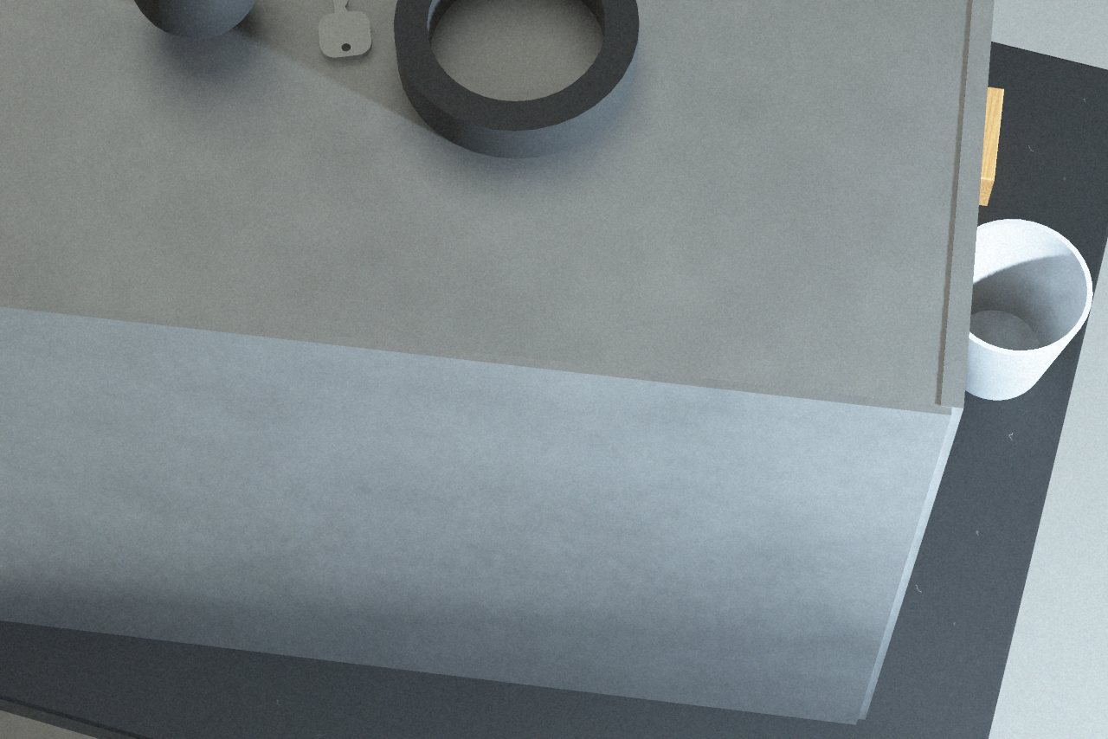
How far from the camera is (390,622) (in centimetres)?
142.9

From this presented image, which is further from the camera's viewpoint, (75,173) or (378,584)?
(378,584)

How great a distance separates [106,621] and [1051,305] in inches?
22.29

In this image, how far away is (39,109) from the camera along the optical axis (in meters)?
1.155

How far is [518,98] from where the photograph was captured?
115.5 cm

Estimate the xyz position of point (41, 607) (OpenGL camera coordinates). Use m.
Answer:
(-0.283, -0.131, -1.484)

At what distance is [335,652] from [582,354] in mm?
438

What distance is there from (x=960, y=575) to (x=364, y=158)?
1.740 feet

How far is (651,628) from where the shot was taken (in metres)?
1.383

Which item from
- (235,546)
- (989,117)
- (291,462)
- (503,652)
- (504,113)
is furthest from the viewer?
(989,117)

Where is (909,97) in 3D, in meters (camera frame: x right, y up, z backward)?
(0.152, 0.117, -1.152)

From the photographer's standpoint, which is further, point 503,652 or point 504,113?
point 503,652

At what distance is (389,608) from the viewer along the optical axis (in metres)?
1.409

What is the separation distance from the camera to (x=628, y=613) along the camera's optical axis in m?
1.365

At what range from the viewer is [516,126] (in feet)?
3.679

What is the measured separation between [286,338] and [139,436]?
151 mm

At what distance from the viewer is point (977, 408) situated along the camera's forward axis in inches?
61.54

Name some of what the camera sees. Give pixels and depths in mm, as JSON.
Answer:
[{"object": "cup", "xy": [1022, 305], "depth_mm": 1572}]
